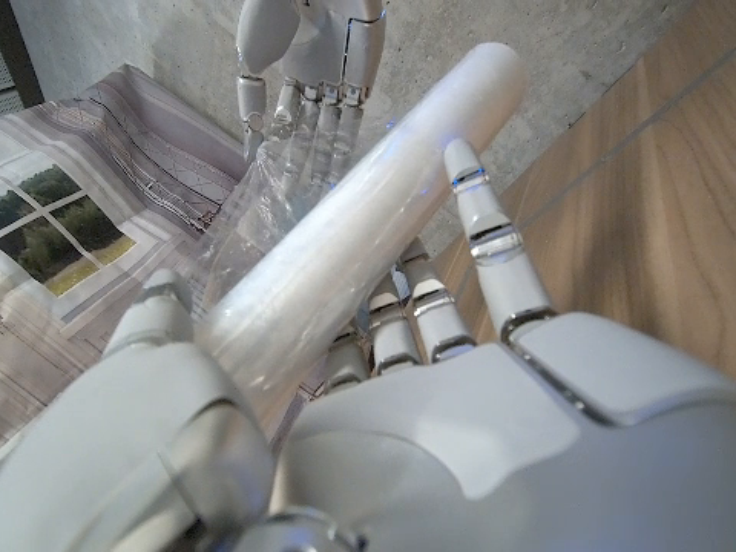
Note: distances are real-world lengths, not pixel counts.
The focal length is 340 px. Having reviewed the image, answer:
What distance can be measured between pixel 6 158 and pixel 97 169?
0.14m

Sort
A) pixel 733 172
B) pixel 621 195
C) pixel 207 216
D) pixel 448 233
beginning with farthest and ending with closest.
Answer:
pixel 448 233 → pixel 207 216 → pixel 621 195 → pixel 733 172

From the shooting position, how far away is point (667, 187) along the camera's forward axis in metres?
0.28

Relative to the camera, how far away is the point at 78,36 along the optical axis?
0.98 metres

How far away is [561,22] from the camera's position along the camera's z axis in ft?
1.75

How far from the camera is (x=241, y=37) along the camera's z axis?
0.846 ft

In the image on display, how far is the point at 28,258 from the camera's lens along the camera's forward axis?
1.642 feet

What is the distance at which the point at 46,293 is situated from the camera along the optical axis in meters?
0.50

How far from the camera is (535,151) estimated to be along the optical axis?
64.0 centimetres

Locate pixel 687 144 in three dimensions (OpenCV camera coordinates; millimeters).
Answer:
(244, -92, 290)

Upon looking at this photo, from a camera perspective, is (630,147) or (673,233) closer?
(673,233)

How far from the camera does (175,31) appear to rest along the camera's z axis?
82.1 cm

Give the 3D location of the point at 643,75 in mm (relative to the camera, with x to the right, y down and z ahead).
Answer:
(334, -225, 458)

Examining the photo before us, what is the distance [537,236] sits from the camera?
421mm

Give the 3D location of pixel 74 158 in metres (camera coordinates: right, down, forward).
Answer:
(-0.571, -0.209, 0.615)

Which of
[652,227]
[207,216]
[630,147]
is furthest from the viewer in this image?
[207,216]

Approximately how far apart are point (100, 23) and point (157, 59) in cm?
20.8

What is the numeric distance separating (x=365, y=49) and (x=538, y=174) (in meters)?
0.39

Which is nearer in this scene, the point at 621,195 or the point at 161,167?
the point at 621,195

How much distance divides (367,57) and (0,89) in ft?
5.31

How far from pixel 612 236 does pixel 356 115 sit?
235 millimetres

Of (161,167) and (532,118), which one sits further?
(161,167)

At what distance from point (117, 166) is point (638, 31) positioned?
2.988 feet
